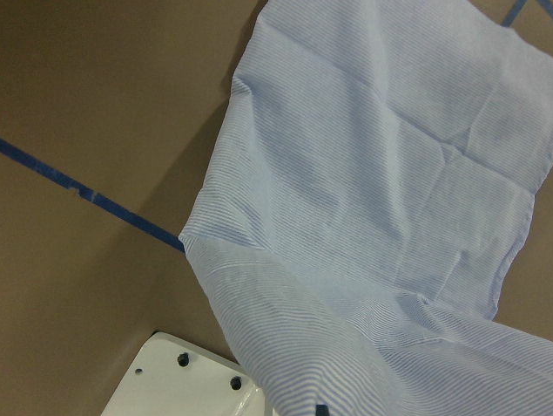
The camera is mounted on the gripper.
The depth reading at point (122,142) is 351 mm.
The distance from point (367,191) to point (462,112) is 128 mm.
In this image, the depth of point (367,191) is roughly 387 mm.
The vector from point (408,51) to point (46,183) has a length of 339 mm.
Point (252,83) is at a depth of 354 mm.
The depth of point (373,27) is 362 mm.
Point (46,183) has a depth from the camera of 345 mm.
